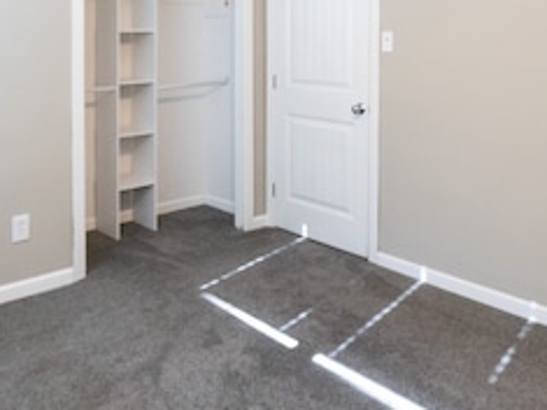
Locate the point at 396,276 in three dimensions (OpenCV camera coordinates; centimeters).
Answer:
(69, 36, 368)

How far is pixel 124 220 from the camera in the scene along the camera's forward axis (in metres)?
4.55

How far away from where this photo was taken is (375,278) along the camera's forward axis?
11.9ft

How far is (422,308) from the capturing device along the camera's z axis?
130 inches

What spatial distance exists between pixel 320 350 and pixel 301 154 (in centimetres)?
159

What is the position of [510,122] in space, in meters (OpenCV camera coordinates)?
(1.16, -0.42, 3.07)

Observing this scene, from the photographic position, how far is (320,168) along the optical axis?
4.06 metres

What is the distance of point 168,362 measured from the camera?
2.77 meters

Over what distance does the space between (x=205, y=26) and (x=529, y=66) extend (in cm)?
246

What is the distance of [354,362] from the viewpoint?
280 cm

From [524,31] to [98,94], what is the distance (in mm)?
2625

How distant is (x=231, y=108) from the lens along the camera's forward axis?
4600mm

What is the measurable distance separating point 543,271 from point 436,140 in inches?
32.0

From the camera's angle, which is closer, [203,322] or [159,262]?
[203,322]

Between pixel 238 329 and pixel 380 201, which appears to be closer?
pixel 238 329

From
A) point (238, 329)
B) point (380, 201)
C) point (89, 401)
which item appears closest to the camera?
point (89, 401)

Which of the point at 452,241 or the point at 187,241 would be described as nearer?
the point at 452,241

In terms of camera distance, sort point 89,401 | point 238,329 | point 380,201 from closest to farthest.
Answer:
point 89,401 → point 238,329 → point 380,201

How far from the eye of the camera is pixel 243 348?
2886 millimetres

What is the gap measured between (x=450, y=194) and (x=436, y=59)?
0.72m

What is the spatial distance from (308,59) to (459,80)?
1.07 metres

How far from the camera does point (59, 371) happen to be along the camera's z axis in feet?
8.83

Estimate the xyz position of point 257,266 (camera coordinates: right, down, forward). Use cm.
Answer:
(-10, 33, 378)
